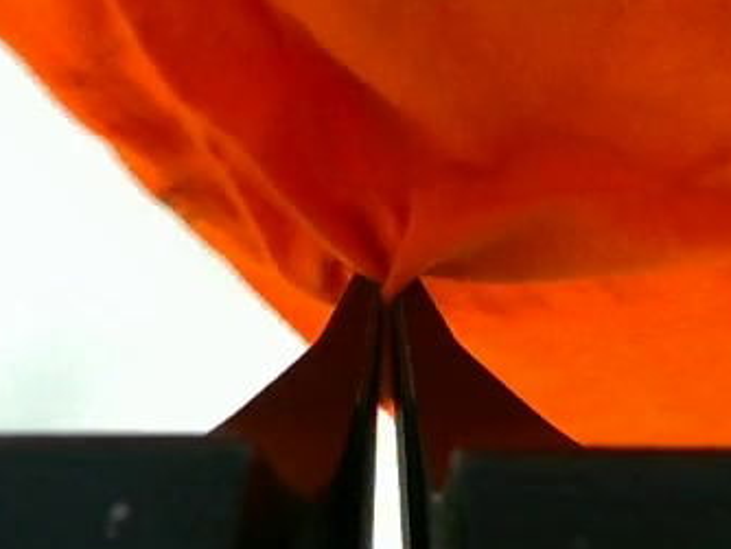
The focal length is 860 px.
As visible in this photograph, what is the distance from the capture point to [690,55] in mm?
123

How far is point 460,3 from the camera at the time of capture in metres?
0.128

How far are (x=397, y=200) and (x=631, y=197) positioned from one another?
3.9 centimetres

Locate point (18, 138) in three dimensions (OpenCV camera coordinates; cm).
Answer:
(-6.9, -2.7, 17.1)

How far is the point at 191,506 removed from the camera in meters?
0.035

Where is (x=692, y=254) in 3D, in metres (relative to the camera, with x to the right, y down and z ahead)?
(0.054, -0.003, 0.139)

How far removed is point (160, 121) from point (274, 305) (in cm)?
4.2

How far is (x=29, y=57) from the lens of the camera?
0.146m

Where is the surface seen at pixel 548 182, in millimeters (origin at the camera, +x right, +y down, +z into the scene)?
(30, -15, 140)

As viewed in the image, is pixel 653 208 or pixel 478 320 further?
pixel 478 320

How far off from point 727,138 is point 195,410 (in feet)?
0.440

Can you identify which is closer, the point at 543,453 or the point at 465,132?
the point at 543,453

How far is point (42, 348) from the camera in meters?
0.208

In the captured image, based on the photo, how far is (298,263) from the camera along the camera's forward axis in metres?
0.157

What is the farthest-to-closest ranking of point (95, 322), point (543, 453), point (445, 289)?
point (95, 322), point (445, 289), point (543, 453)

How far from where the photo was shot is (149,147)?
0.154 metres

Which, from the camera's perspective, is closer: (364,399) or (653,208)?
(364,399)

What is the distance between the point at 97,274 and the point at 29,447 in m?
0.158

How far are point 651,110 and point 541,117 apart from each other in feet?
0.056

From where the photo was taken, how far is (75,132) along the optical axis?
0.166 m

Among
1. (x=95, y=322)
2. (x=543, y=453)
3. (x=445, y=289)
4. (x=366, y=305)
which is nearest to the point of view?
(x=543, y=453)

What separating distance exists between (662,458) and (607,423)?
145 mm

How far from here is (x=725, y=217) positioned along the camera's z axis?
135 millimetres
